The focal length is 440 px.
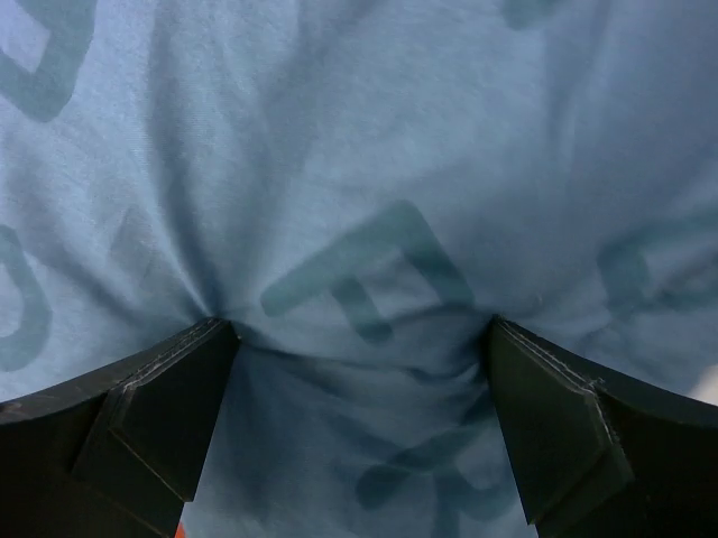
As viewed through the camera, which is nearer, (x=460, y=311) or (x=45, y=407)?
(x=45, y=407)

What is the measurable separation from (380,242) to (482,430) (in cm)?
7.5

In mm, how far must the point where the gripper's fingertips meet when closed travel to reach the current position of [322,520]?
70

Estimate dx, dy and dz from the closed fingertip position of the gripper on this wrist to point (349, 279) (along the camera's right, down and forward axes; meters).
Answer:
(0.001, -0.016, -0.023)

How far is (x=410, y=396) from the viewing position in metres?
0.139

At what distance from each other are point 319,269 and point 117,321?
0.216 feet

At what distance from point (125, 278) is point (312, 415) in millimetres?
74

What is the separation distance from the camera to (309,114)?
116 mm

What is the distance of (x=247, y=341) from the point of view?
0.446 feet

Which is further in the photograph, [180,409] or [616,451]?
[180,409]

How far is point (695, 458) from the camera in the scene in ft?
0.183

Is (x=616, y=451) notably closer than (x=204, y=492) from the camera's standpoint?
Yes

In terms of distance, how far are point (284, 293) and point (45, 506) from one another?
0.076 metres

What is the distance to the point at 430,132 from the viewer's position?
116 mm

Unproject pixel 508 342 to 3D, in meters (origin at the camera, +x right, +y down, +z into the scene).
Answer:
(0.043, 0.021, 0.121)

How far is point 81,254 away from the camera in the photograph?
127 mm

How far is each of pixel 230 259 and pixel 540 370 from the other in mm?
89

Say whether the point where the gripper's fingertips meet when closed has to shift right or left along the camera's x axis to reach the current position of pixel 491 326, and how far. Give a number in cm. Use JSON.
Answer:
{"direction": "right", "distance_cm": 4.6}

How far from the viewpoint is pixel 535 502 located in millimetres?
105

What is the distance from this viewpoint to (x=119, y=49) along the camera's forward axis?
0.367ft

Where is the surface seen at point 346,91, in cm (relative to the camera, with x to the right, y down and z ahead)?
(-0.2, -4.7, 11.5)

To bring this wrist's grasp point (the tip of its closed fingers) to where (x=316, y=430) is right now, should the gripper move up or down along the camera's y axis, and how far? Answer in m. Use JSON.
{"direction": "down", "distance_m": 0.036}

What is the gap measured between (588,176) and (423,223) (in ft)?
0.158

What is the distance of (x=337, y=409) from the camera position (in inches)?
5.70

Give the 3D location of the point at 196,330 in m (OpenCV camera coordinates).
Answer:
(-0.046, 0.018, 0.124)
